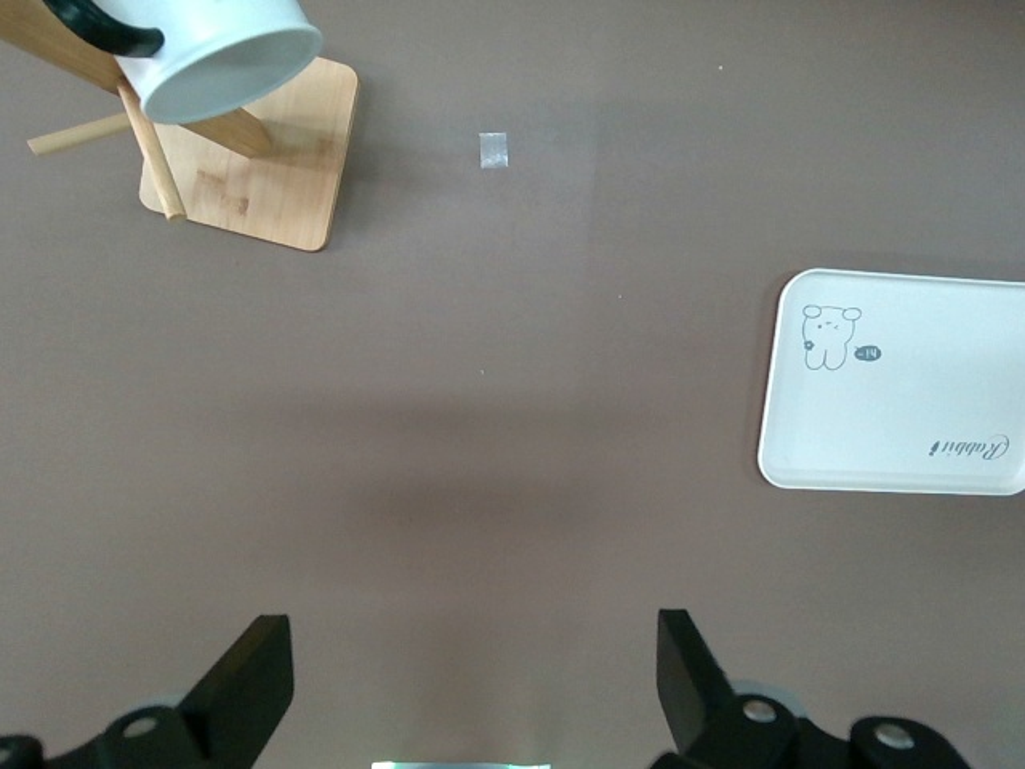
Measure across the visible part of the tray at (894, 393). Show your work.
Real span ~ 21.9 cm
Edge pixels: (890, 490), (898, 275)
Span in pixels = sqrt((898 - 890)**2 + (490 - 275)**2) = 215 px
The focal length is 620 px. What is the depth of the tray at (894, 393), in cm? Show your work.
Depth = focal length * real span / span in pixels = 620 * 21.9 / 215 = 63.2 cm
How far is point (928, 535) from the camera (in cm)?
65.6
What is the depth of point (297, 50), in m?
0.330
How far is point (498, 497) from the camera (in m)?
0.614
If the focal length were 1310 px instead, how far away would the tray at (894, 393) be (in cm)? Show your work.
Depth = focal length * real span / span in pixels = 1310 * 21.9 / 215 = 133.4 cm
